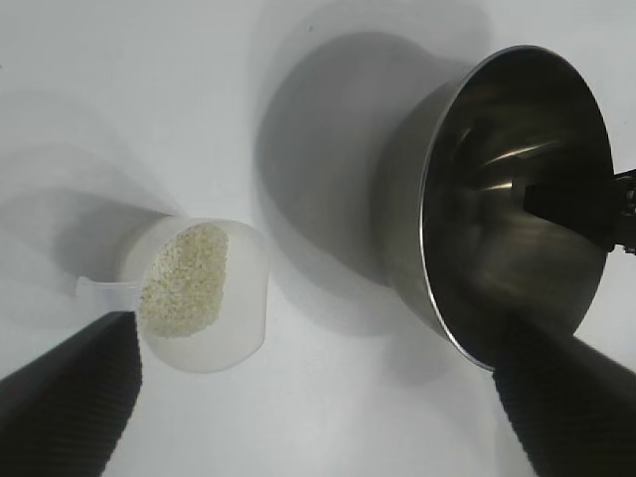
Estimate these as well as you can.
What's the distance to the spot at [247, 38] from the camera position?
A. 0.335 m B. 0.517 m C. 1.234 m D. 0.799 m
A.
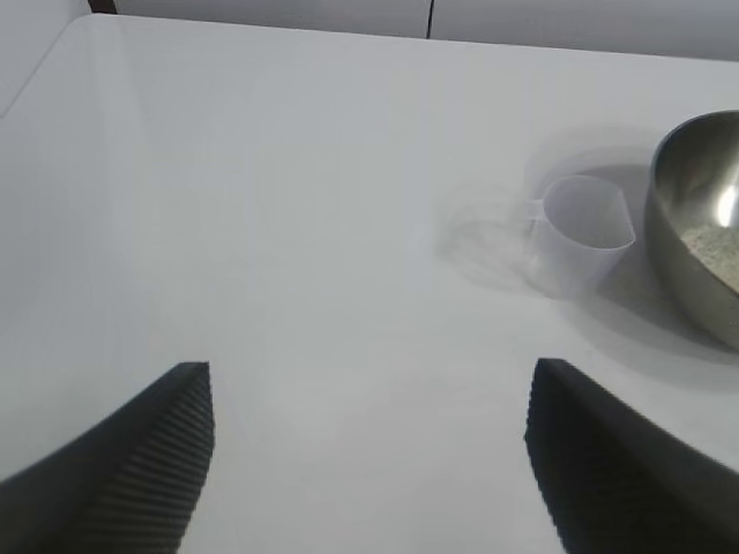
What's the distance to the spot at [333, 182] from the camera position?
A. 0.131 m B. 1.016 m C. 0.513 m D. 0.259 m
C.
